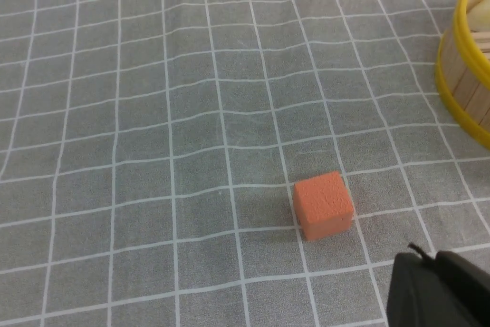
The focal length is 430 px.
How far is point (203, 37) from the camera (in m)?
0.456
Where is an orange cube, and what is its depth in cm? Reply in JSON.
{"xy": [322, 199], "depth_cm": 31.3}
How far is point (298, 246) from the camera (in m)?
0.328
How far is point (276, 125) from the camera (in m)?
0.392
